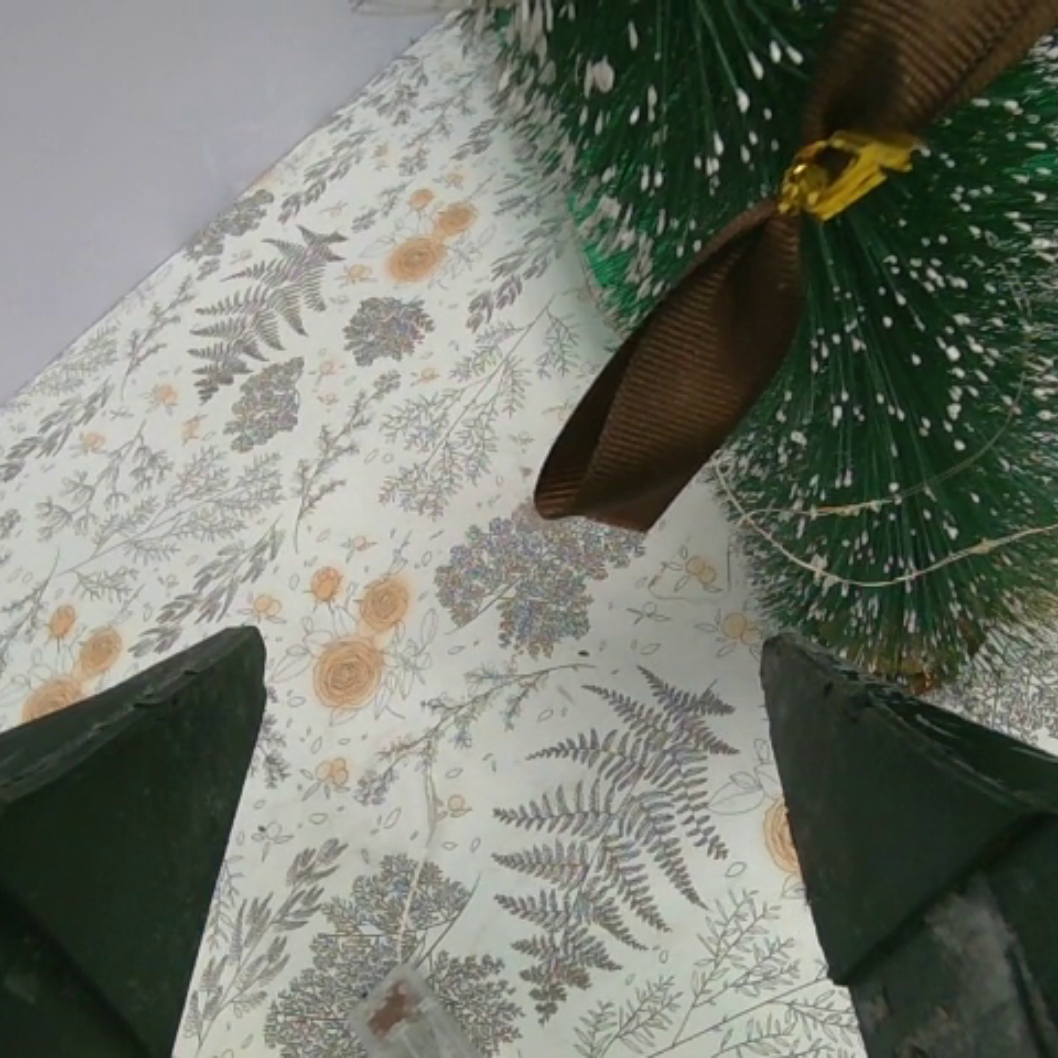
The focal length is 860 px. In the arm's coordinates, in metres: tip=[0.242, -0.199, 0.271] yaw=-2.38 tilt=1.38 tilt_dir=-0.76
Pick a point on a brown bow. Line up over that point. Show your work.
Brown bow: at (900, 60)
Going straight down, the gripper lands at: (663, 866)
Offset right in the image ≈ 0.062 m
Offset up in the image ≈ 0.031 m
Image right, in the arm's axes = (cos(yaw), sin(yaw)) = (cos(-2.38), sin(-2.38)) = (-0.724, -0.690)
Image up, in the arm's axes = (-sin(yaw), cos(yaw)) = (0.690, -0.724)
Move = offset right × image right + offset up × image up = 0.062 × (-0.724, -0.690) + 0.031 × (0.690, -0.724) = (-0.023, -0.065) m
Target = tip + move = (0.242, -0.199) + (-0.023, -0.065) = (0.219, -0.264) m
Distance to move = √((-0.023)² + (-0.065)²) = 0.069 m
Lined up already (within 0.02 m)? 0.069 ≥ 0.02, so no
